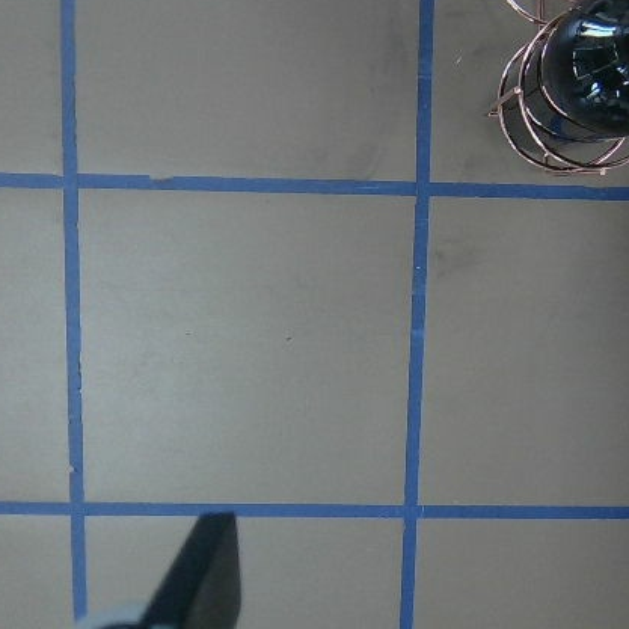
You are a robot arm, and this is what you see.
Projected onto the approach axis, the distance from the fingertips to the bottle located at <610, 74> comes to 16.8 centimetres.
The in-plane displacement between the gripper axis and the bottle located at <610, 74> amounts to 8.5 centimetres to the right and 13.1 centimetres up.
